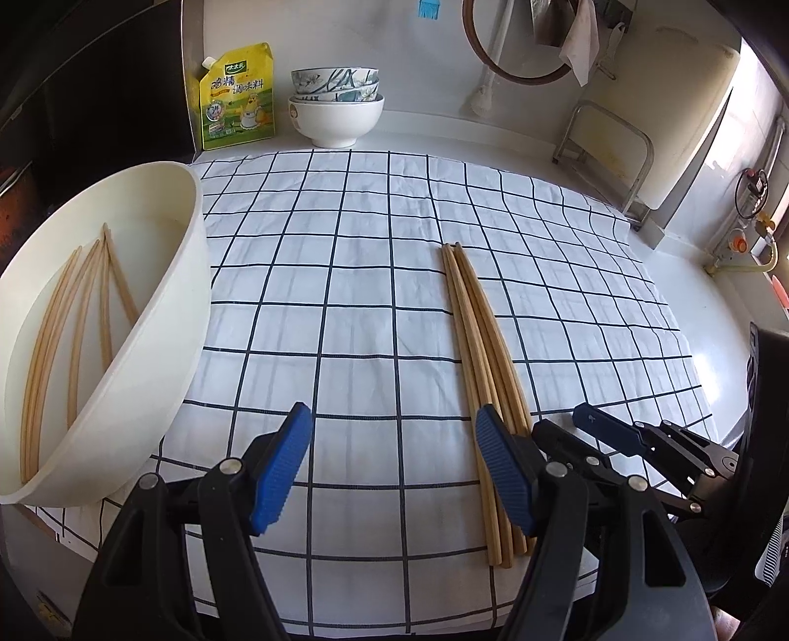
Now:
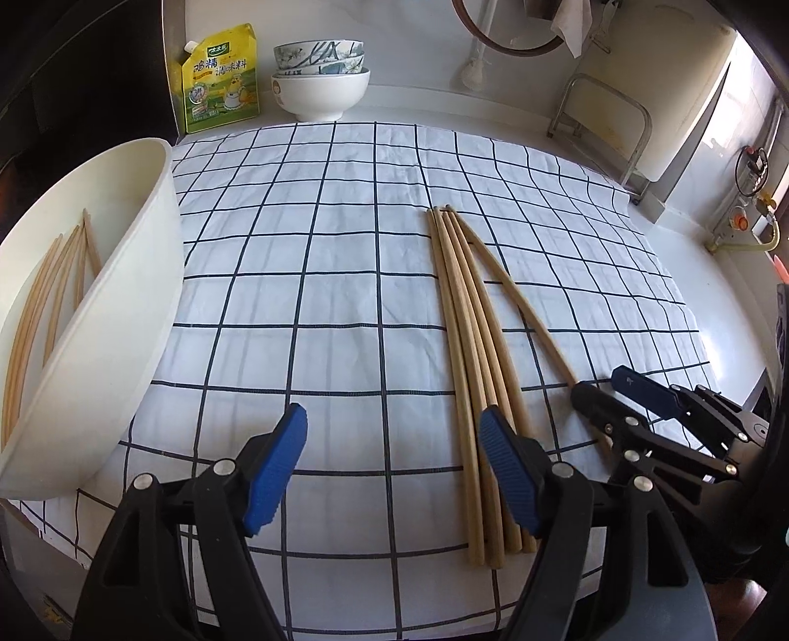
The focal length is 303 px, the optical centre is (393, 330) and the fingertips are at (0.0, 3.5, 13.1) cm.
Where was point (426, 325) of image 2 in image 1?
[436, 357]
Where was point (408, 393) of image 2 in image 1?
[420, 418]
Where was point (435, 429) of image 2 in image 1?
[443, 449]
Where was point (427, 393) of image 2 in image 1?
[436, 418]
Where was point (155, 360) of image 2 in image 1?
[188, 381]
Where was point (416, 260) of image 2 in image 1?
[428, 295]
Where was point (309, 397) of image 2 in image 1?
[332, 420]
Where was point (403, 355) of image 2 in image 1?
[416, 384]
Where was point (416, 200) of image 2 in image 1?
[428, 235]
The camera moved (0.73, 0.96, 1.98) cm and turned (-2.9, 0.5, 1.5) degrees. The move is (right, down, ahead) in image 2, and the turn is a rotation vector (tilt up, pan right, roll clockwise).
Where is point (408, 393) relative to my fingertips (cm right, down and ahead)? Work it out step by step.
In image 1: (420, 418)
Lens distortion: small
Corrected for the turn = (420, 418) rotated by (2.9, -0.5, -1.5) degrees = (419, 401)
Disparity in x = 419 - 408 = 11 px
Pixels from centre = 419 - 393 = 26 px
Depth = (focal length * move right - pixels from centre * move ahead) / disparity = (303 * 0.73 - 26 * 1.98) / 11 = (221.19 - 51.48) / 11 = 169.71 / 11 = 15.4 cm
Right of the camera = (x - centre x) * depth / focal length = (408 - 393) * 15.4 / 303 = 0.8 cm
Down from the camera = (y - centre y) * depth / focal length = (393 - 330) * 15.4 / 303 = 3.2 cm
Offset = (right, down, depth) - fingertips = (0.8, 3.2, 15.4) - (0.0, 3.5, 13.1) = (0.8, -0.3, 2.3) cm
Between the fingers? no
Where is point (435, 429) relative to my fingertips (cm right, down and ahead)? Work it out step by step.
In image 1: (443, 449)
Lens distortion: small
Corrected for the turn = (443, 449) rotated by (2.9, -0.5, -1.5) degrees = (442, 430)
Disparity in x = 442 - 435 = 7 px, too small to triangulate
Depth by eye ≈ 13.8 cm
Right of the camera ≈ 2.0 cm
Down from the camera ≈ 4.7 cm
Offset = (right, down, depth) - fingertips = (2.0, 4.7, 13.8) - (0.0, 3.5, 13.1) = (2.0, 1.2, 0.7) cm
Between the fingers? maybe
